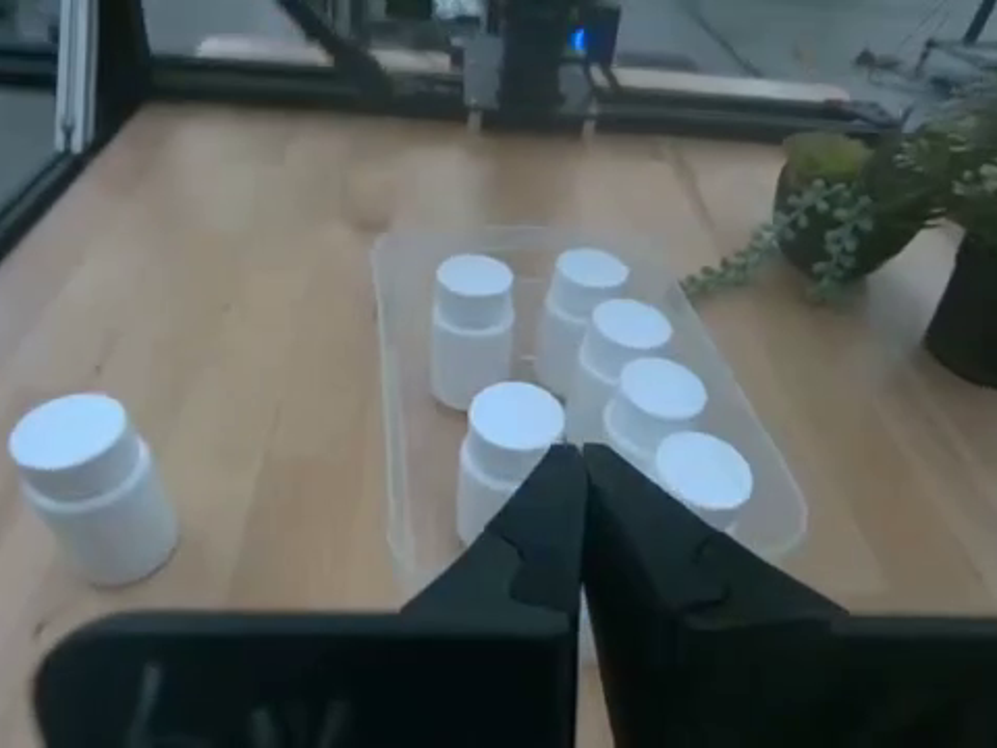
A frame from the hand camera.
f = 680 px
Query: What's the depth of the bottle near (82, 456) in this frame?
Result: Approximately 21.9 centimeters.
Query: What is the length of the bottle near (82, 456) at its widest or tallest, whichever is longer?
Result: Approximately 7.5 centimeters.
